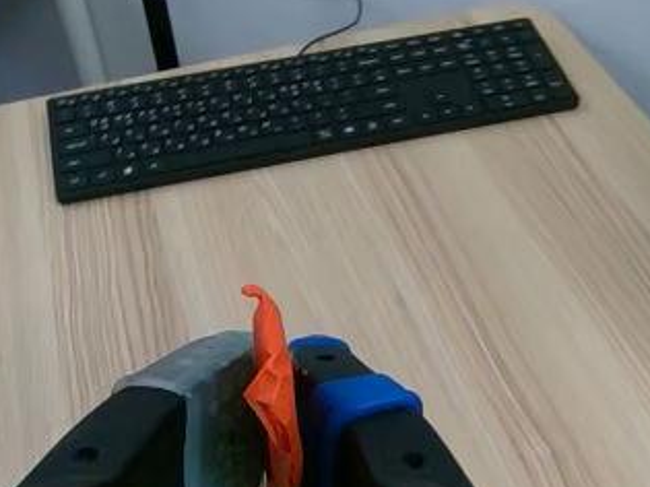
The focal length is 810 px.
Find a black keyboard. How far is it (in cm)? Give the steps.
Pixel: (122, 139)
Edge pixels: (53, 151), (554, 61)
Span in pixels = √((554 − 53)² + (151 − 61)²) = 509 px
Actual span ≈ 41.7 cm
Distance = focal length × actual span ÷ span in pixels = 810 × 41.7 ÷ 509 = 66.4 cm
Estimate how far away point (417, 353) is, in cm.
51.2
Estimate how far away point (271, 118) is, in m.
0.64
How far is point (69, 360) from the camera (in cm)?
51.3
